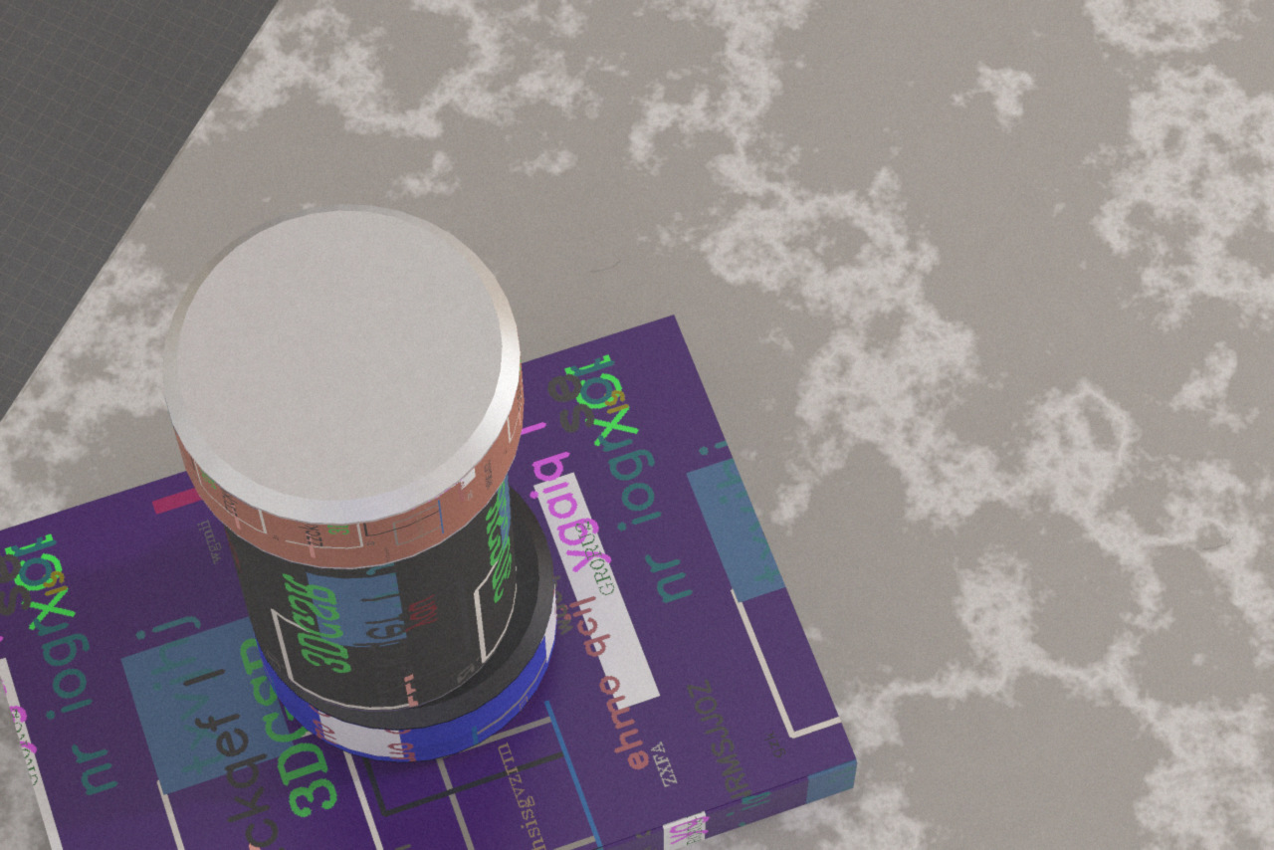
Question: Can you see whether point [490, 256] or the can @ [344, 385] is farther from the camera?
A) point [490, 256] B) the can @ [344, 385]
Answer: A)

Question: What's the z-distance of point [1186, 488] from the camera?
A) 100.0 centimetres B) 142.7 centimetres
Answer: A)

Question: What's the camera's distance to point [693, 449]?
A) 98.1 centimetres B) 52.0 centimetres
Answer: A)

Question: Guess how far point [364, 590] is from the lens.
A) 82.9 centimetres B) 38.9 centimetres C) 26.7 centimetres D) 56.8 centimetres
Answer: A)

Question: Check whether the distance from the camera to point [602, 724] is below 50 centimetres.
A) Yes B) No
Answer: B)

